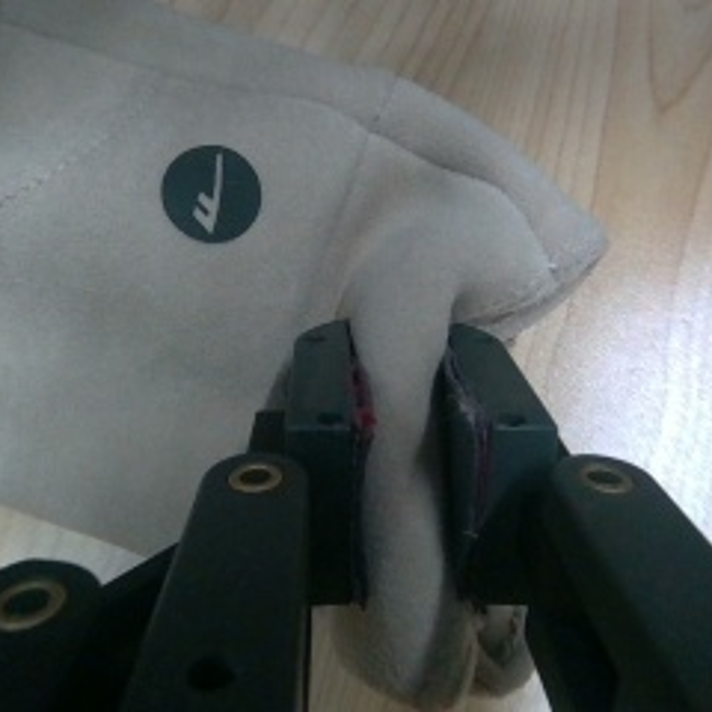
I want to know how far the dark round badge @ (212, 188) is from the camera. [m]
0.132 m

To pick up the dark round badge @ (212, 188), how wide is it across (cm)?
2.0 cm

